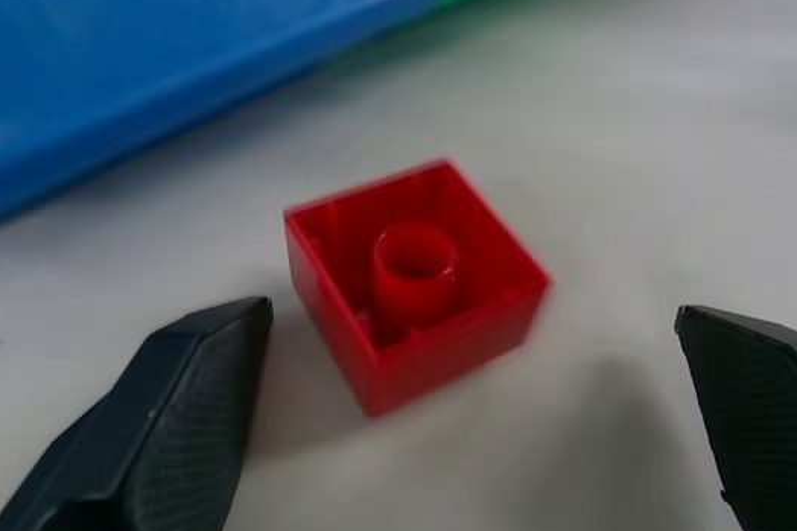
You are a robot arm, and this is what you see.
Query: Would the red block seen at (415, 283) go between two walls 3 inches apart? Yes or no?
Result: yes
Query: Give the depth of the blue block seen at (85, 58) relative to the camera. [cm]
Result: 9.3 centimeters
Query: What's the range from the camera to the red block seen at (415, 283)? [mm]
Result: 89 millimeters
